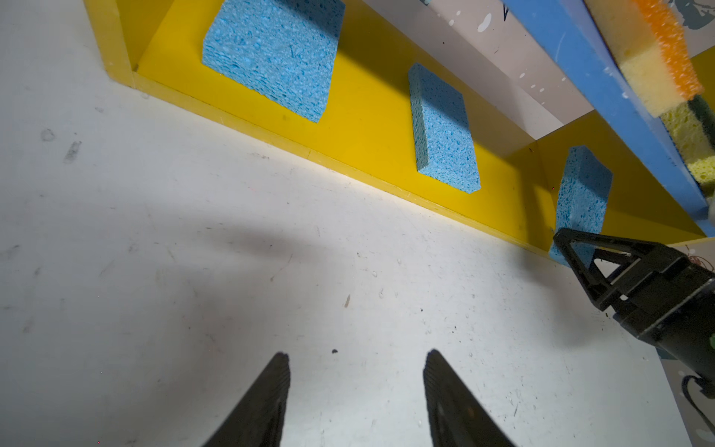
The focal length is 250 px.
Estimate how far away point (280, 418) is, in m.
0.086
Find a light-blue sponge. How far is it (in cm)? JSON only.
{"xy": [587, 180], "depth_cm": 27.2}
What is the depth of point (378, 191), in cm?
21.4
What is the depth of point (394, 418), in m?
0.160
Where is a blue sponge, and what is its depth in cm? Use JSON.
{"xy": [272, 41], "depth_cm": 16.4}
